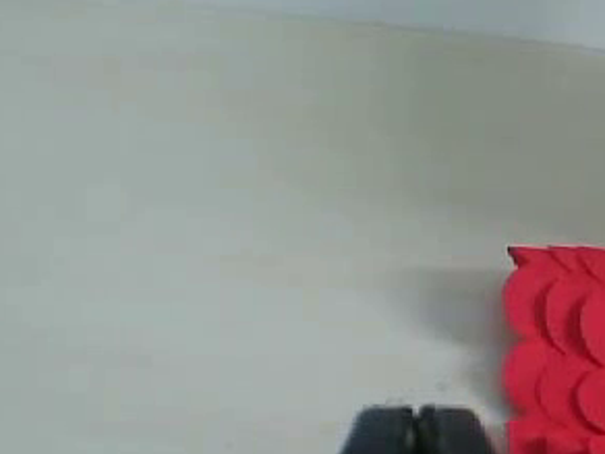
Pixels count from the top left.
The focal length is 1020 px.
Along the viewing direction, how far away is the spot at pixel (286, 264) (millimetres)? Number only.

442

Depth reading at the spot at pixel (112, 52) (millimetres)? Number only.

614

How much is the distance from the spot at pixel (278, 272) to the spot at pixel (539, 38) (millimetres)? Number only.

314

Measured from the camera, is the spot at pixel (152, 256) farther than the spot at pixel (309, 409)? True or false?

True

